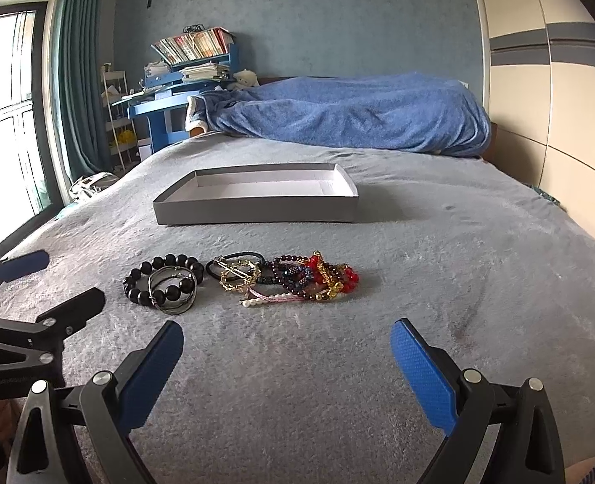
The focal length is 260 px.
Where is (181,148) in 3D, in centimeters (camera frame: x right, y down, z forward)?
(-40.5, -33.4, 80.6)

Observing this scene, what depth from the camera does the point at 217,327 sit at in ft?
0.615

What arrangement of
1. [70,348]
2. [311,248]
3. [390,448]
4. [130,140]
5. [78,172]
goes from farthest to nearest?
1. [130,140]
2. [78,172]
3. [311,248]
4. [70,348]
5. [390,448]

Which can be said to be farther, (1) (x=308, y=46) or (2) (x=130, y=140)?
(2) (x=130, y=140)

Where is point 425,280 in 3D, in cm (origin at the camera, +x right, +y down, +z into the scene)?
(12.9, 3.7, 23.7)

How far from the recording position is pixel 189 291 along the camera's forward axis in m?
0.220

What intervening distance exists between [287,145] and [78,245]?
770 millimetres

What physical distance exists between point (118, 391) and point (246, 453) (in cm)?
8.8

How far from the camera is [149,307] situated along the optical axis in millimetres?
206

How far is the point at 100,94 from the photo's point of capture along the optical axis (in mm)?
1420

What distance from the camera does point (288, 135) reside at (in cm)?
104.5

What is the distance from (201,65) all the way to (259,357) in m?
1.549

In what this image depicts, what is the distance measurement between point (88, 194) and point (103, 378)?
1.781 metres

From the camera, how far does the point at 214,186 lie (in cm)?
49.7

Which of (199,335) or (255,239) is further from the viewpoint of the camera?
(255,239)

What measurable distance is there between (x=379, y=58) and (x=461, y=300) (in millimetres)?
1903

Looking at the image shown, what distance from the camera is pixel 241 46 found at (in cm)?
150.6

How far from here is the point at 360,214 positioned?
37.4cm

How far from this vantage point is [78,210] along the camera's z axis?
15.83 inches

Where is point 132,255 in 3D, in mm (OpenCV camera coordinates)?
(-210, 15, 282)

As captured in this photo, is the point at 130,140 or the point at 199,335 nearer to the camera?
the point at 199,335

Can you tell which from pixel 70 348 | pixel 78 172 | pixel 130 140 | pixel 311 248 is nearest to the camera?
pixel 70 348

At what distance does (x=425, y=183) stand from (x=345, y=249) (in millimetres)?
368
